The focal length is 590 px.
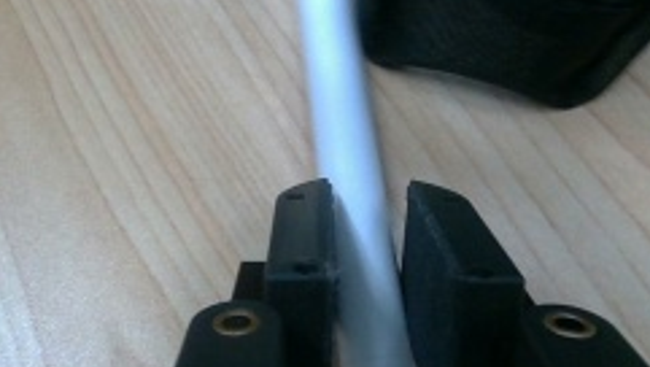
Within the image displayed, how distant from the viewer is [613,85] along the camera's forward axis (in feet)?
0.453

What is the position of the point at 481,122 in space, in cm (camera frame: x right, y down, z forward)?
(3.5, -1.3, 13.2)

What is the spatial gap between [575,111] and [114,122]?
10.3cm

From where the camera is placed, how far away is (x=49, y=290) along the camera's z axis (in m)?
0.109

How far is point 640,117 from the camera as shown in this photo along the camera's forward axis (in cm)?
13.4

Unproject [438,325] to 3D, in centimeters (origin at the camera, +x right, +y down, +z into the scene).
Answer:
(1.5, 1.9, 7.7)

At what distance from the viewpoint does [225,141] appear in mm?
127

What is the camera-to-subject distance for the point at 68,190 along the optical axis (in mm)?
120

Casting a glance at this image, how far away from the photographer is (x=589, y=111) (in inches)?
5.28

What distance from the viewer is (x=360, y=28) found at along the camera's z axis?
0.409 ft

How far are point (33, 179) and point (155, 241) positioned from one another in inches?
1.20

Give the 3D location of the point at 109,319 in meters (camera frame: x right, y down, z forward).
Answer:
(-0.040, 0.025, 0.107)

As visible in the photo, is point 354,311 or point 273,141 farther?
point 273,141

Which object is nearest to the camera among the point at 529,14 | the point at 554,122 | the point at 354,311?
the point at 354,311

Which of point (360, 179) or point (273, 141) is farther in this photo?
point (273, 141)

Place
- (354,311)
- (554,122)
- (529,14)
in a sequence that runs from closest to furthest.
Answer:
1. (354,311)
2. (529,14)
3. (554,122)

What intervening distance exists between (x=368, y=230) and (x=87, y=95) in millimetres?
75

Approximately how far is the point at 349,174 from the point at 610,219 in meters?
0.058

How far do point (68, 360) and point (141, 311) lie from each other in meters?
0.015

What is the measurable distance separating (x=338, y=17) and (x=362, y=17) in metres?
0.014

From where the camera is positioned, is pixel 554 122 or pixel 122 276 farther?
pixel 554 122

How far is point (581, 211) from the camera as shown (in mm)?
122

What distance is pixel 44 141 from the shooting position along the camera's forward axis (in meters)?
0.125
